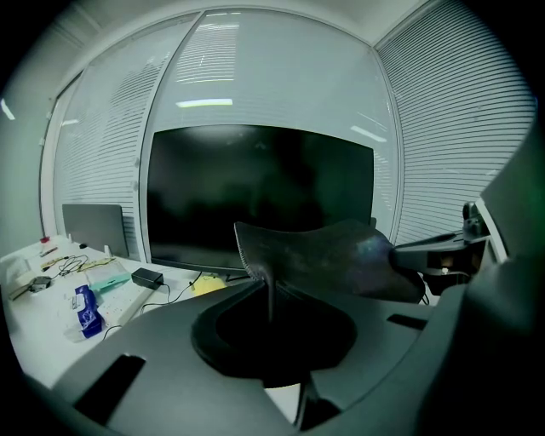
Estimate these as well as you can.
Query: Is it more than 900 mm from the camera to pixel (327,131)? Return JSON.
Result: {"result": false}
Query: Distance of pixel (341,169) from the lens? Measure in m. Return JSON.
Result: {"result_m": 0.277}
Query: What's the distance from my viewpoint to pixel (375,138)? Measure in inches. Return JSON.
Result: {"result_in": 18.4}
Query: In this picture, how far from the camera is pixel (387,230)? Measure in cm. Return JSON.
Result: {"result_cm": 56.6}
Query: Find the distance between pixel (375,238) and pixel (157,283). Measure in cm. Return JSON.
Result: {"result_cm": 50.6}
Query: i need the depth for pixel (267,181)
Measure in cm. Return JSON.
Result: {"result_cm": 26.9}
